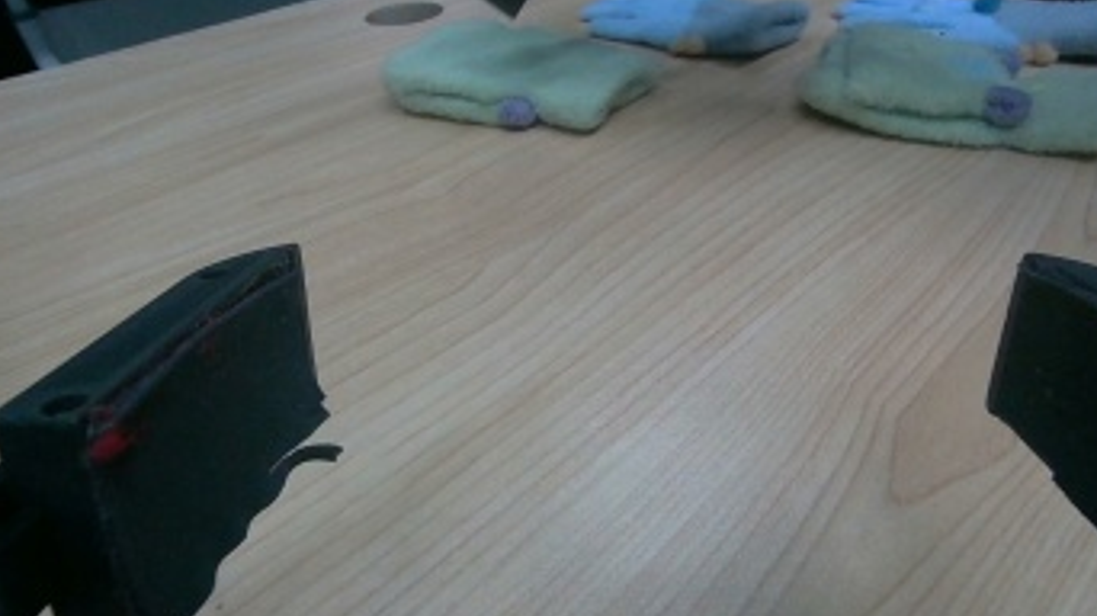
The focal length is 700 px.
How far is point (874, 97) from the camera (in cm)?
26.9
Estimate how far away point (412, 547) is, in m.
0.142
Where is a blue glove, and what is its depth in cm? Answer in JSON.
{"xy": [684, 17], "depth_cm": 37.3}
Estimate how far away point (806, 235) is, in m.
0.225
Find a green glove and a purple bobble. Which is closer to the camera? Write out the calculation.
Green glove: pixel (485, 72), depth ≈ 30.3 cm
Purple bobble: pixel (1005, 101), depth ≈ 25.7 cm
Depths: 25.7 < 30.3
Closer: purple bobble
